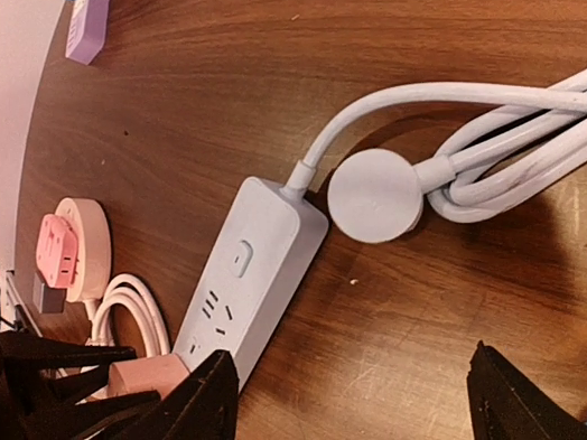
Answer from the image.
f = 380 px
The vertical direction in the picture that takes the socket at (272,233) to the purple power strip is up.
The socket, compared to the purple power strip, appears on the right side in the image.
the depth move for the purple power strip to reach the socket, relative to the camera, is closer
